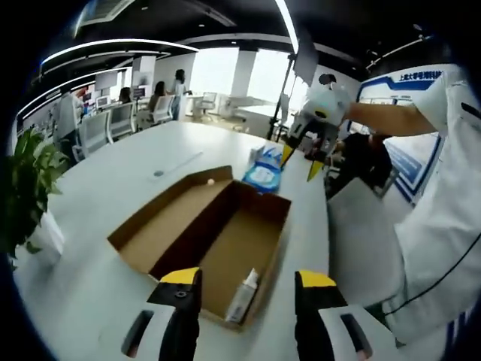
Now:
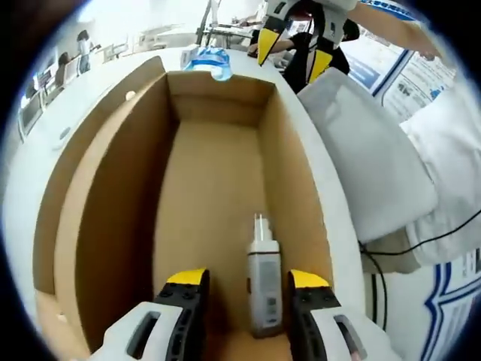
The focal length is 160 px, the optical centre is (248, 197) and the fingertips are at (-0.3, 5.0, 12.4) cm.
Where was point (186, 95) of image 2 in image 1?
[242, 196]
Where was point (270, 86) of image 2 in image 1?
[288, 203]
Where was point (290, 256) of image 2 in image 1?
[259, 292]
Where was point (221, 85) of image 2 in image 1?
[261, 197]
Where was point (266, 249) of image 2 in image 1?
[249, 285]
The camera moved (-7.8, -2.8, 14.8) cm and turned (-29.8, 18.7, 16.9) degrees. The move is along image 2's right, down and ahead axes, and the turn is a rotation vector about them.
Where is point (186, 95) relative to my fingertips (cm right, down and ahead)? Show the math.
Match in image 1: (242, 196)
Lens distortion: too large to triangulate
Depth ≈ 18.1 cm
Right of the camera ≈ -8.8 cm
Down from the camera ≈ -14.6 cm
Offset = (right, down, depth) - fingertips = (-8.8, -14.6, 18.1) - (-0.3, 5.0, 12.4) = (-8.5, -19.6, 5.7) cm
Between the fingers? no
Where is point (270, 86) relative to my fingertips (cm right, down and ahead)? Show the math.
Match in image 1: (288, 203)
Lens distortion: significant, but it mostly cancels in the depth
Corrected for the turn = (288, 203) rotated by (29.8, -18.7, -16.9) degrees = (223, 109)
Parallax in x = 223 - 270 = -47 px
Pixels from centre = 223 - 248 = -25 px
Depth = (focal length * move right - pixels from centre * move ahead) / parallax = (160 * (-7.8) - (-25) * 14.8) / (-47) = (-1248 - (-370)) / (-47) = -878 / (-47) = 18.7 cm
Right of the camera ≈ 3.2 cm
Down from the camera ≈ -16.1 cm
Offset = (right, down, depth) - fingertips = (3.2, -16.1, 18.7) - (-0.3, 5.0, 12.4) = (3.5, -21.1, 6.3) cm
Between the fingers? no
